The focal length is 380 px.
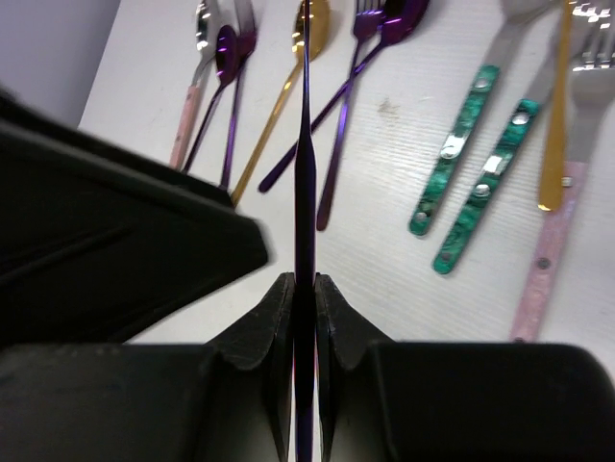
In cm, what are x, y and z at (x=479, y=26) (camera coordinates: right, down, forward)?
(11.8, -13.6, 25.1)

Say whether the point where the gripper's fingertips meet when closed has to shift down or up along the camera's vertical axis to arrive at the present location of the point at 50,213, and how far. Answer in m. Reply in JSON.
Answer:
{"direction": "up", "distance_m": 0.024}

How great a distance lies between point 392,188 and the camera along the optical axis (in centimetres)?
26.8

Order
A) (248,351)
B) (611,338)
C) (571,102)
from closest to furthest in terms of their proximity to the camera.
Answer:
(248,351) → (611,338) → (571,102)

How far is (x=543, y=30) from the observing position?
22.9 centimetres

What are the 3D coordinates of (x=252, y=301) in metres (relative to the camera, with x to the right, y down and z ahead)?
(-0.044, 0.061, 0.323)

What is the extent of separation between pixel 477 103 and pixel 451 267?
103mm

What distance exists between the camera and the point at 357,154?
0.29m

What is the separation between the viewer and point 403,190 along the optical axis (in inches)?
10.37

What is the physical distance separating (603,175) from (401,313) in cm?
13.8

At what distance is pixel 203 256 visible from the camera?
9.6 cm

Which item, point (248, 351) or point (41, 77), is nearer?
point (248, 351)

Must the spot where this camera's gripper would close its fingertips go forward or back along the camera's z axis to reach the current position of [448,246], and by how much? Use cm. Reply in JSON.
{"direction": "forward", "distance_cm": 8.6}

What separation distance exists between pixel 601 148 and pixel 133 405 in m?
0.26

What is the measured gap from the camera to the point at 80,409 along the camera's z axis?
0.099 ft

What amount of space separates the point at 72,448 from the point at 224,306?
1.049 ft

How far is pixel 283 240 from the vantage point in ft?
1.03

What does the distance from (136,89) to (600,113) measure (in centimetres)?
48.2

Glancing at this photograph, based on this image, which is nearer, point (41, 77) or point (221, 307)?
point (221, 307)

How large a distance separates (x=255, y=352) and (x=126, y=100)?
511mm

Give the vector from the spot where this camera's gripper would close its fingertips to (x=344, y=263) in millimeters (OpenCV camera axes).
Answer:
(30, 4, 131)

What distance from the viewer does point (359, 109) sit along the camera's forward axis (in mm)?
293

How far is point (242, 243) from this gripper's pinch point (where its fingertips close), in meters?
0.06

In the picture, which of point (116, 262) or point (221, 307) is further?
point (221, 307)

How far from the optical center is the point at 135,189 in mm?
85

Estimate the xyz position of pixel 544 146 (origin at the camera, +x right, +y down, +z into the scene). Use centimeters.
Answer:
(13.8, -4.7, 21.5)

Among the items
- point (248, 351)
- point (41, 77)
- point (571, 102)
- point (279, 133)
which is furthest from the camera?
point (41, 77)
